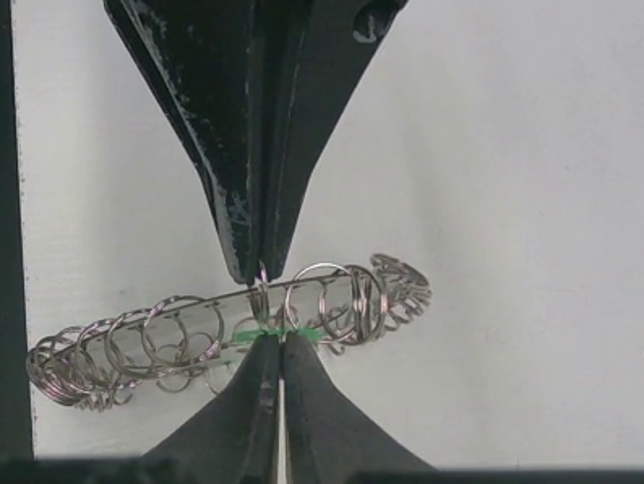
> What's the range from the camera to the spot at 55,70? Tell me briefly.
It's about 12.9 inches away.
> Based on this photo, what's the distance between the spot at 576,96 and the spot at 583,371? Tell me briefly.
Close to 6.8 inches.
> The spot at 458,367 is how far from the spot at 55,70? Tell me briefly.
I'd say 10.2 inches.
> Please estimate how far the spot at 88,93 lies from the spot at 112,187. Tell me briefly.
Around 2.2 inches.
